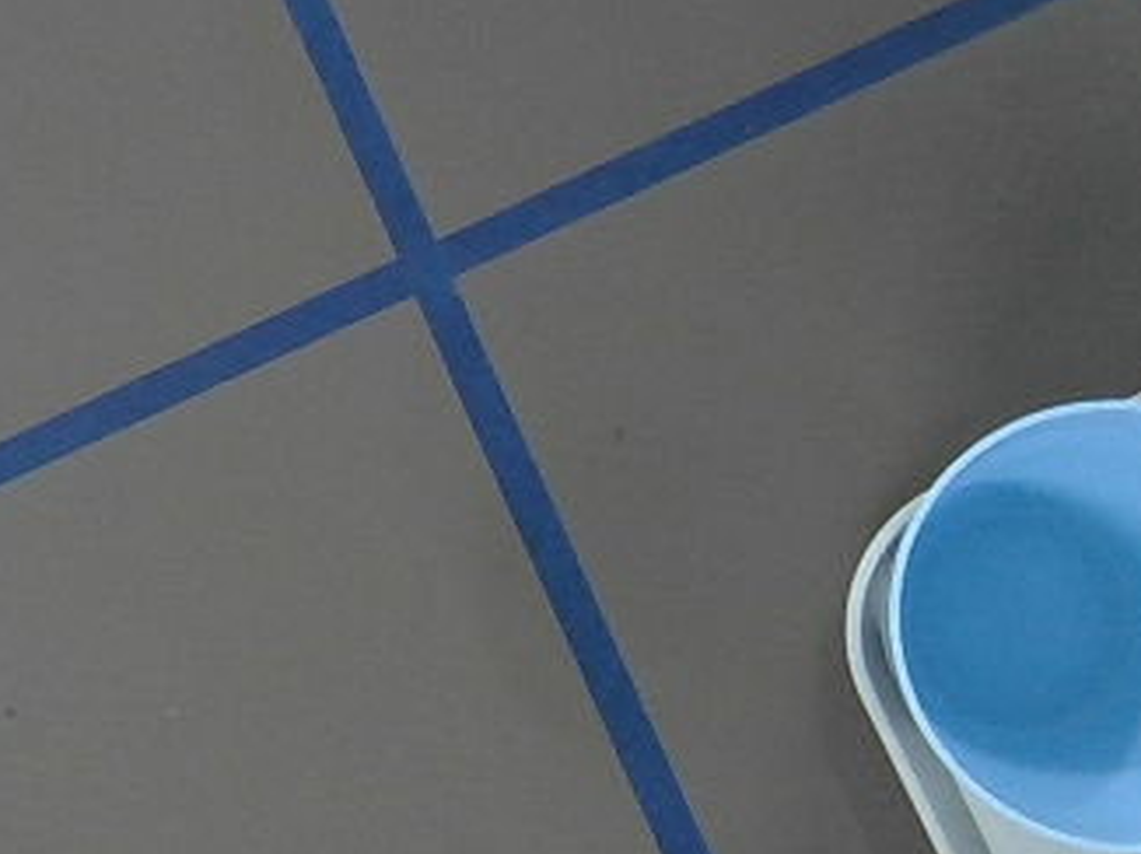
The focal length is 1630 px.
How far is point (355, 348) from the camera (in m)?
0.389
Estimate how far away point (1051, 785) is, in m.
0.313
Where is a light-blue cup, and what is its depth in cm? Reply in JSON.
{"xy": [1121, 621], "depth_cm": 34.6}
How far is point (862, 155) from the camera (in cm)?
37.8
